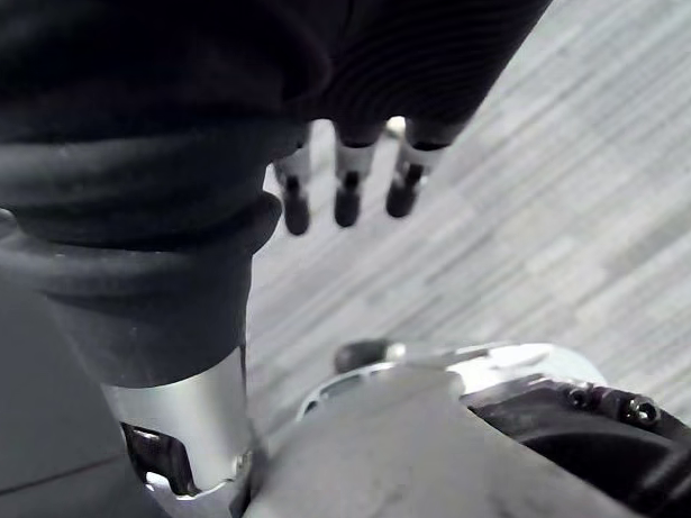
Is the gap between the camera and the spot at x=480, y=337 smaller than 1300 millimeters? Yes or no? yes
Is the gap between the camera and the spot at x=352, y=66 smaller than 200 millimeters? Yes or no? yes
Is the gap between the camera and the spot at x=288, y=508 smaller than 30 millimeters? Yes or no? no
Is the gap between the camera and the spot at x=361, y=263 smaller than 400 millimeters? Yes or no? no
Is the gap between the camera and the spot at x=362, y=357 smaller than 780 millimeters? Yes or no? yes
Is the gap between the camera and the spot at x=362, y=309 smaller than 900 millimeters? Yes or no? yes
